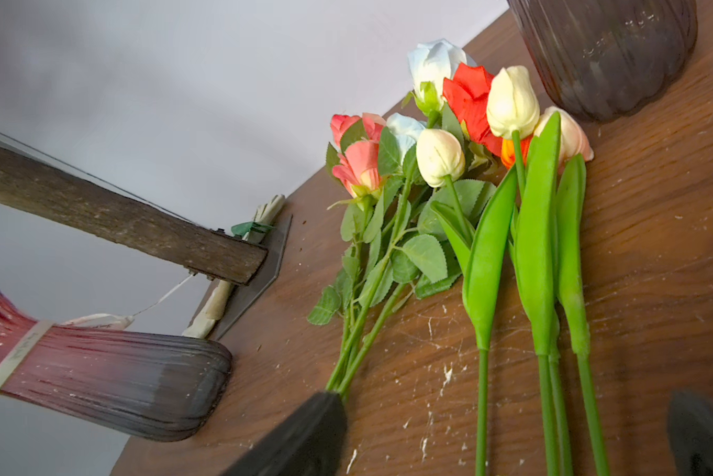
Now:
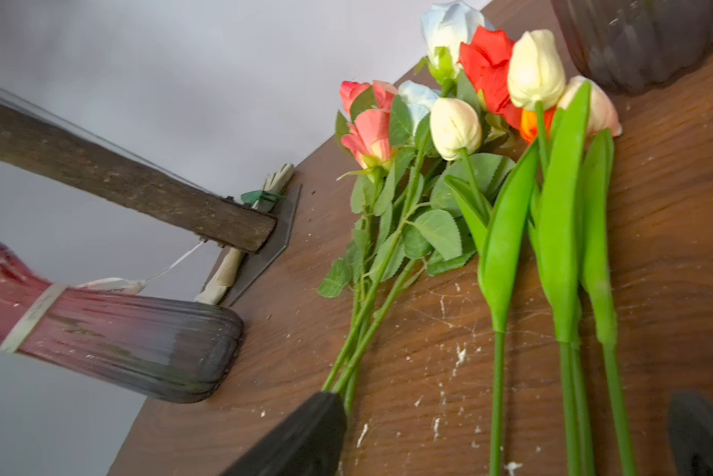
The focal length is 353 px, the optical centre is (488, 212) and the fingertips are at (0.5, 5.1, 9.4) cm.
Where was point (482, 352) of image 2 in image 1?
[467, 371]
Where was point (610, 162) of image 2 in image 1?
[582, 184]
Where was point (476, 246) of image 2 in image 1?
[460, 268]
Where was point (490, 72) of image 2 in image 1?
[471, 104]
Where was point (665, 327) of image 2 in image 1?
[635, 337]
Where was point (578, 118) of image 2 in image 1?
[550, 145]
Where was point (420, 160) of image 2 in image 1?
[408, 187]
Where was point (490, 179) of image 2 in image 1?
[473, 204]
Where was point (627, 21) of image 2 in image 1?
[592, 57]
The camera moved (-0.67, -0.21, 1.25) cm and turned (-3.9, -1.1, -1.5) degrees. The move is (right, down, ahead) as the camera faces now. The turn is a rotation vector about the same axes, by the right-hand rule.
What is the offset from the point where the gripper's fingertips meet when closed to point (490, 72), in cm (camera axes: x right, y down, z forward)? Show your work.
Same point in image 1: (471, 104)
Lens distortion: small
Corrected for the turn = (471, 104) rotated by (3.9, 1.1, 1.5) degrees = (481, 77)
Shift in x = 481 − 490 = -9 px, too small to triangulate
Depth ≈ 26.4 cm
Right of the camera ≈ 0.1 cm
Down from the camera ≈ -9.8 cm
From the fingertips = (right, down, depth) − fingertips = (0.1, -9.8, 26.4) − (0.5, 5.1, 9.4) = (-0.4, -14.9, 17.0) cm
Would the fingertips close on that exact spot? no
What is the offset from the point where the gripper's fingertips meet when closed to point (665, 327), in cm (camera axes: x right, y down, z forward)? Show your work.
Same point in image 1: (635, 337)
Lens distortion: small
Corrected for the turn = (635, 337) rotated by (3.9, 1.1, 1.5) degrees = (637, 315)
Shift in x = 637 − 665 = -28 px
Pixels from centre = 637 − 488 = 149 px
Depth = (focal length × move right − pixels from centre × move ahead) ÷ shift = (353 × (-0.67) − 149 × 1.25) ÷ (-28) = (-236.51 − 186.25) ÷ (-28) = -422.76 ÷ (-28) = 15.1 cm
Right of the camera ≈ 7.5 cm
Down from the camera ≈ 4.6 cm
From the fingertips = (right, down, depth) − fingertips = (7.5, 4.6, 15.1) − (0.5, 5.1, 9.4) = (7.0, -0.5, 5.7) cm
Would the fingertips close on that exact spot? no
